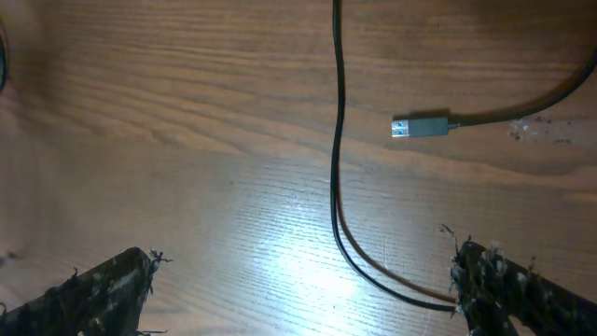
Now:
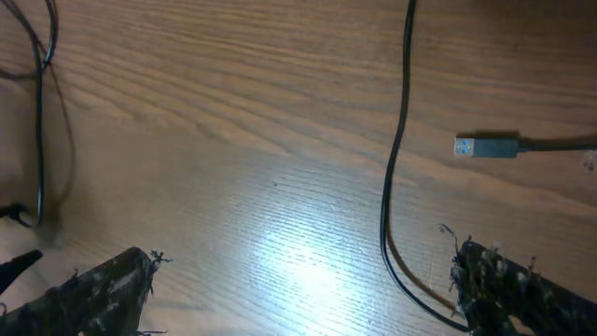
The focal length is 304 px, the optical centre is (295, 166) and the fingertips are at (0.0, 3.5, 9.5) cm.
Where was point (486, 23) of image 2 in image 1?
[407, 8]
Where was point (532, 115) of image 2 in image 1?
[459, 91]
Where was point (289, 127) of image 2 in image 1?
[238, 125]
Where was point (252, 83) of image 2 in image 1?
[199, 86]
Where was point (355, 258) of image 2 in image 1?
[314, 246]
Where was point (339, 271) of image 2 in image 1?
[301, 260]
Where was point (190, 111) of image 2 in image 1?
[145, 119]
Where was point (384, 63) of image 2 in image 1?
[319, 54]
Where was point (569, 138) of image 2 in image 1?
[495, 110]
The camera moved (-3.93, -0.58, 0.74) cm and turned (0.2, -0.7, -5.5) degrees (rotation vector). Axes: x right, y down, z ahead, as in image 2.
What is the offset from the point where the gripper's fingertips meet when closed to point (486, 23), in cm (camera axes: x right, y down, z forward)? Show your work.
In image 1: (407, 8)
Lens distortion: small
With the camera's turn undone = (407, 8) rotated by (-0.2, 0.7, 5.5) degrees = (426, 20)
Shift in x = 426 − 486 = -60 px
Pixels from centre = 426 − 295 = 131 px
Depth = (focal length × move right − pixels from centre × move ahead) / shift = (304 × (-3.93) − 131 × 0.74) / (-60) = (-1194.72 − 96.94) / (-60) = -1291.66 / (-60) = 21.5 cm
Right of the camera ≈ 13.7 cm
Down from the camera ≈ -10.2 cm
Offset = (right, down, depth) − fingertips = (13.7, -10.2, 21.5) − (0.0, 3.5, 9.5) = (13.7, -13.7, 12.0) cm
Is that point where the fingertips would close? no
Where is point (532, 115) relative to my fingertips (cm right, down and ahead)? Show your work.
In image 1: (459, 91)
Lens distortion: small
With the camera's turn undone = (459, 91) rotated by (-0.2, 0.7, 5.5) degrees = (470, 108)
Shift in x = 470 − 532 = -62 px
Pixels from centre = 470 − 295 = 175 px
Depth = (focal length × move right − pixels from centre × move ahead) / shift = (304 × (-3.93) − 175 × 0.74) / (-62) = (-1194.72 − 129.5) / (-62) = -1324.22 / (-62) = 21.4 cm
Right of the camera ≈ 16.9 cm
Down from the camera ≈ -3.6 cm
Offset = (right, down, depth) − fingertips = (16.9, -3.6, 21.4) − (0.0, 3.5, 9.5) = (16.9, -7.1, 11.9) cm
Is that point where the fingertips would close? no
